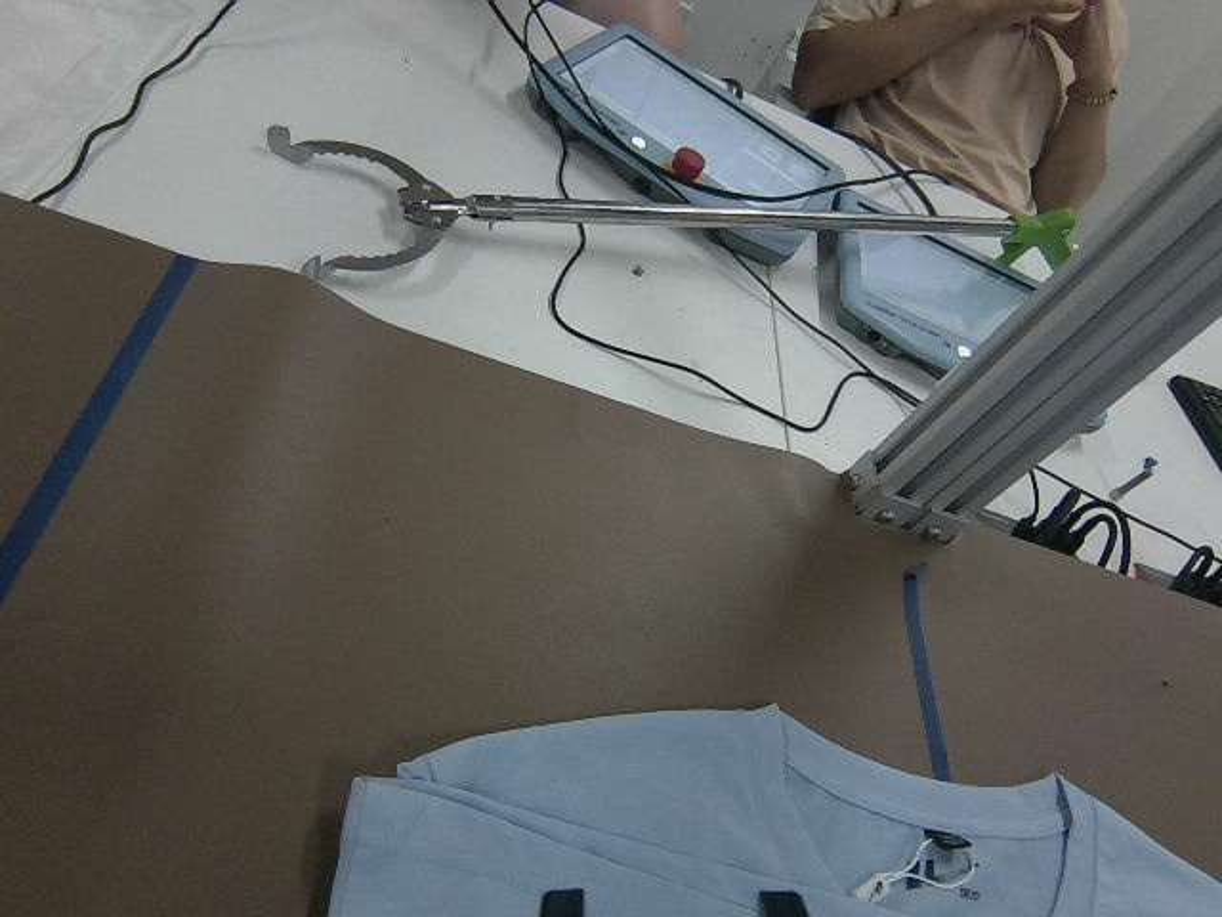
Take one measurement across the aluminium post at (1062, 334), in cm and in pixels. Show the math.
Actual span ≈ 6.4 cm
Edges: (1031, 301), (1120, 396)
Span in pixels = √((1120 − 1031)² + (396 − 301)²) = 130 px
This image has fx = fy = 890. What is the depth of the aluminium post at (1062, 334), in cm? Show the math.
Distance from the camera = focal length × actual span / span in pixels = 890 × 6.4 / 130 = 43.8 cm
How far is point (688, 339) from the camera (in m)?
0.717
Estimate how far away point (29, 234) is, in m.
0.390
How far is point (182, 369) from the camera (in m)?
0.380
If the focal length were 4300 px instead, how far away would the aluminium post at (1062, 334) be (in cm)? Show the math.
Distance from the camera = focal length × actual span / span in pixels = 4300 × 6.4 / 130 = 211.7 cm
